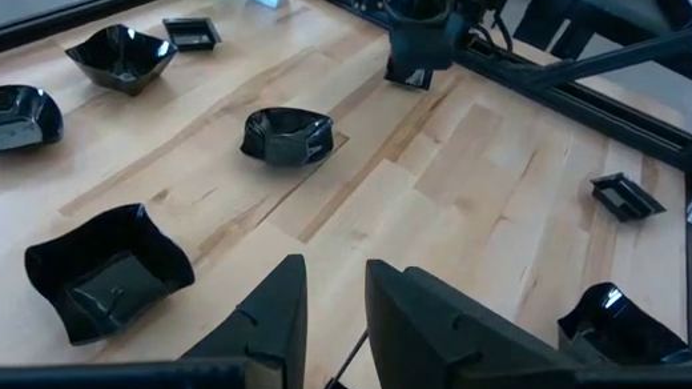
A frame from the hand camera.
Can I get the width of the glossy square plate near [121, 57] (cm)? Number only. 8.8
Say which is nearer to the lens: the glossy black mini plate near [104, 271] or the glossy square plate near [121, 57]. glossy black mini plate
